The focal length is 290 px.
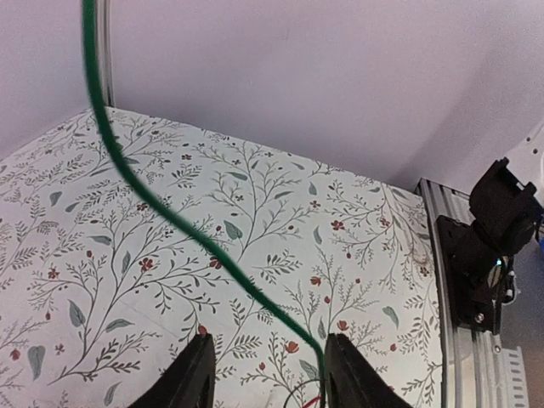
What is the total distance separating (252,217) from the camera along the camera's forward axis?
1.169 feet

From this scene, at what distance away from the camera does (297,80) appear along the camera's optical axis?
47.0 cm

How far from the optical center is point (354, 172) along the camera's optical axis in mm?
535

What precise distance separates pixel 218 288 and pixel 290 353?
9.3cm

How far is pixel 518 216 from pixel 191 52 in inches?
22.59

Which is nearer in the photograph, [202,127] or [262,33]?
[262,33]

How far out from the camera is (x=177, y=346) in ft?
0.71

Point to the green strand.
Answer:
[170, 212]

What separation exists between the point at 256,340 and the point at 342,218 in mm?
207

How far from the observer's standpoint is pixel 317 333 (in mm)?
246

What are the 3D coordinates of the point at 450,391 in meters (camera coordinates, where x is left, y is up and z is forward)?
(-0.177, -0.186, 0.201)

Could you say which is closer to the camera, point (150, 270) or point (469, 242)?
point (150, 270)

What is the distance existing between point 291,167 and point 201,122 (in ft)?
0.79

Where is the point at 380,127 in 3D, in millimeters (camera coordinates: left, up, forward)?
(-195, 128, 473)

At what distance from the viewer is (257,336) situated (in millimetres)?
237

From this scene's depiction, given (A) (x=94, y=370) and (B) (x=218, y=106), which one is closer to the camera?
(A) (x=94, y=370)

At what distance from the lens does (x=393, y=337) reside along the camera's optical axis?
0.818ft

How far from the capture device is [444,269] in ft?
1.07
